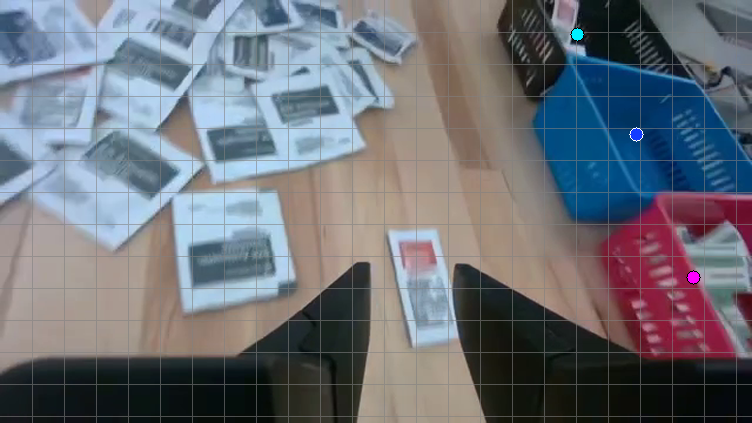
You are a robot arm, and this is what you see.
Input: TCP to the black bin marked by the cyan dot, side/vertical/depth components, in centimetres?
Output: 19.1 centimetres to the right, 9.0 centimetres up and 32.4 centimetres forward
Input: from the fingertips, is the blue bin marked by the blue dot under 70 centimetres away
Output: Yes
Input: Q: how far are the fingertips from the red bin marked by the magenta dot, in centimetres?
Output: 18.4 centimetres
